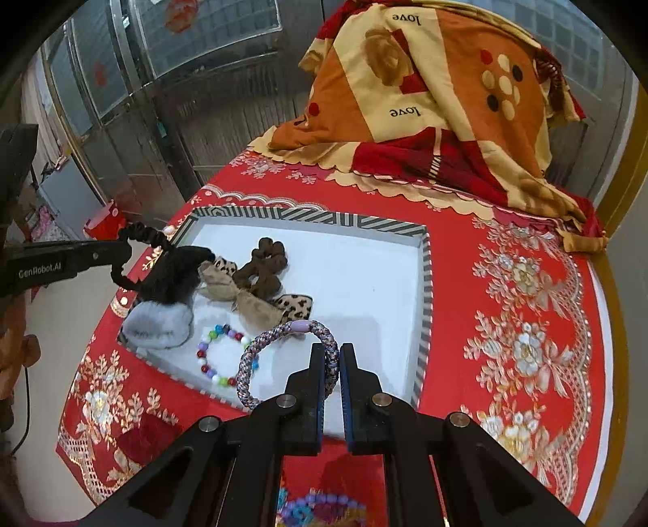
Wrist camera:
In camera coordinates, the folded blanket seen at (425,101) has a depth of 34.2 cm.
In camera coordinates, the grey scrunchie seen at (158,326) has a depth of 22.6 cm.
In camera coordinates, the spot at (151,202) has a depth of 129.7 cm.
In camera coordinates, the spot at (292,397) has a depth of 7.3 cm.
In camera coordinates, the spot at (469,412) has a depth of 18.6 cm.
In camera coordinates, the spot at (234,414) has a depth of 20.5 cm.
